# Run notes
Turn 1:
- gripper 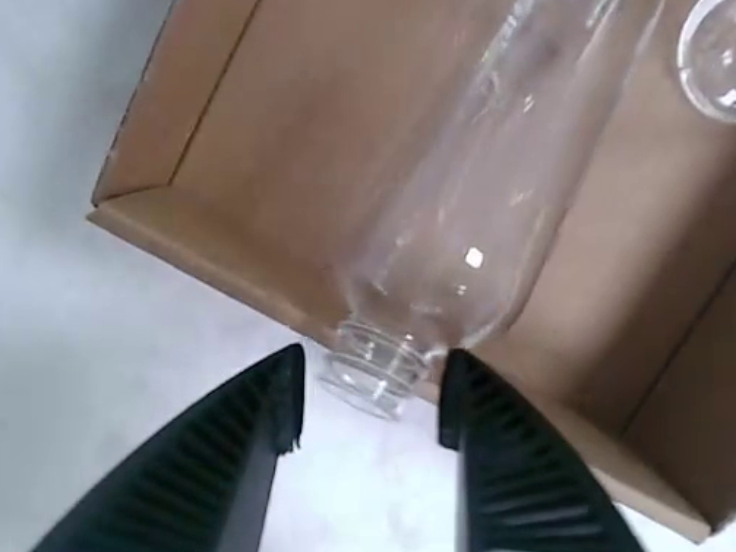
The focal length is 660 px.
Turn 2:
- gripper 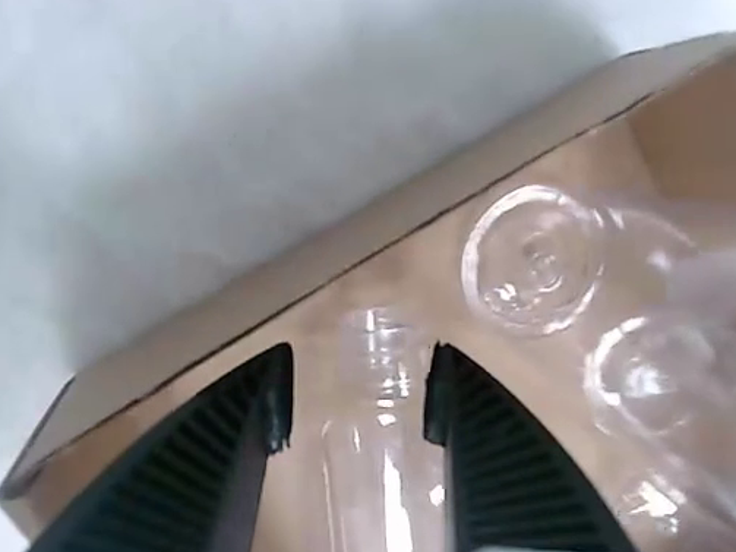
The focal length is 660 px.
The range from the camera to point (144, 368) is 5 inches.
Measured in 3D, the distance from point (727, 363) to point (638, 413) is 1 inch.
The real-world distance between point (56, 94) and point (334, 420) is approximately 4 inches.
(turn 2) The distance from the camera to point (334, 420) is 7 inches.
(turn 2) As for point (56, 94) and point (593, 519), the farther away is point (56, 94).
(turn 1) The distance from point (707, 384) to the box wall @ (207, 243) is 5 inches.
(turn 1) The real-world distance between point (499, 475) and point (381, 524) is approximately 5 inches.
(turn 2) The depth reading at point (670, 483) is 8 inches.
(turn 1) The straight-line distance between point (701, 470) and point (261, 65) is 6 inches.
